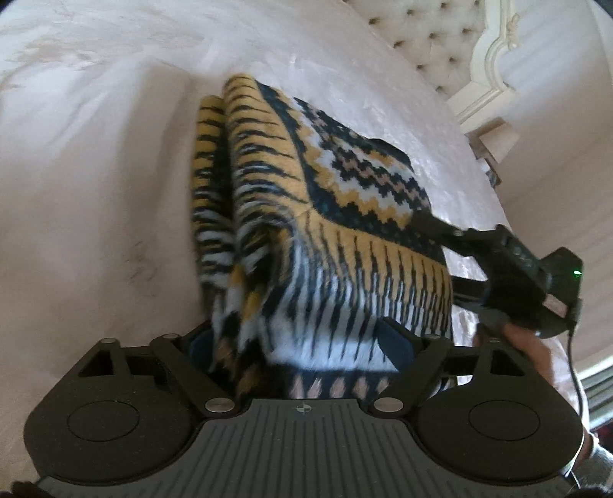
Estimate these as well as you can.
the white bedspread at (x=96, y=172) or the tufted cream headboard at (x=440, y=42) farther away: the tufted cream headboard
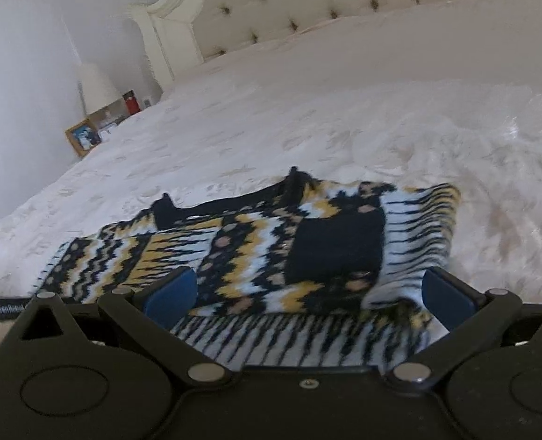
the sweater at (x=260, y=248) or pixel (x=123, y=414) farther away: the sweater at (x=260, y=248)
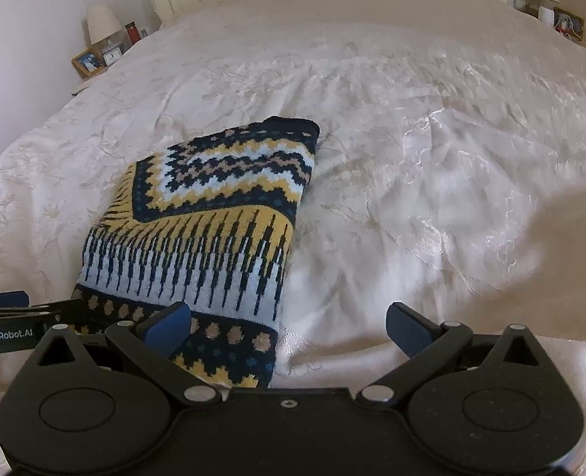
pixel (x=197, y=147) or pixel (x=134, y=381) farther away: pixel (x=197, y=147)
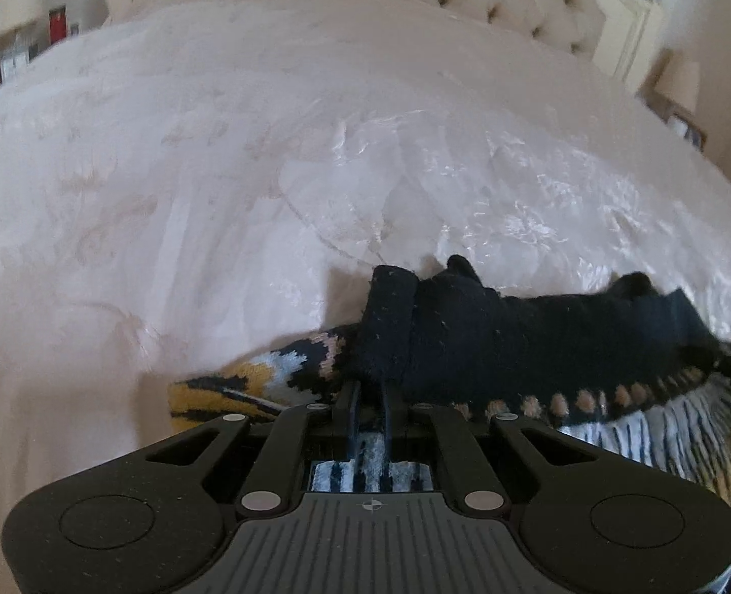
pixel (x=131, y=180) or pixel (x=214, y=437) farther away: pixel (x=131, y=180)
